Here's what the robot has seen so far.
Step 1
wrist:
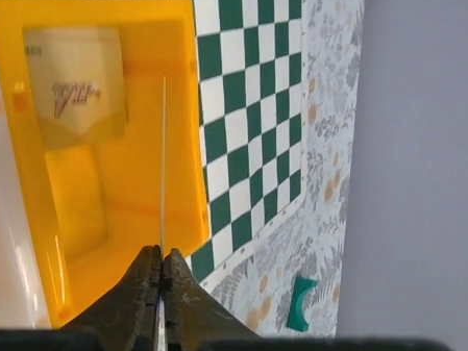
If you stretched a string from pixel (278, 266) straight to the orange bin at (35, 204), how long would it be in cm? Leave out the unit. 47.0
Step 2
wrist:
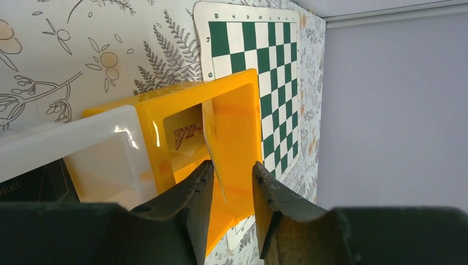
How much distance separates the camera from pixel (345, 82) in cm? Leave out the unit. 72.0
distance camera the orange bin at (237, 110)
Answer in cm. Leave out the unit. 20.9
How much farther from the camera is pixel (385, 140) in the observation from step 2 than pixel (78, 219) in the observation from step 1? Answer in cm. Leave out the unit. 43.0
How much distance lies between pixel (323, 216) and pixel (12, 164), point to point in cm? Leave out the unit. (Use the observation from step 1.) 62.5
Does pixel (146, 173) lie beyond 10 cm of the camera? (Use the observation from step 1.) yep
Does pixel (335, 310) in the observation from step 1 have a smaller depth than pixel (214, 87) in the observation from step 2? nope
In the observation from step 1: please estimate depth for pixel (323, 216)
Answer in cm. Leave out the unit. 73.2
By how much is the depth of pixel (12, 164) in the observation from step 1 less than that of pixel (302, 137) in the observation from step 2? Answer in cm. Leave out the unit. 46.3
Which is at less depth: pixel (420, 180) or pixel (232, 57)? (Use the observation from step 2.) pixel (232, 57)
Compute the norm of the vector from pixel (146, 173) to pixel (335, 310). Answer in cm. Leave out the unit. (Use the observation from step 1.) 71.2
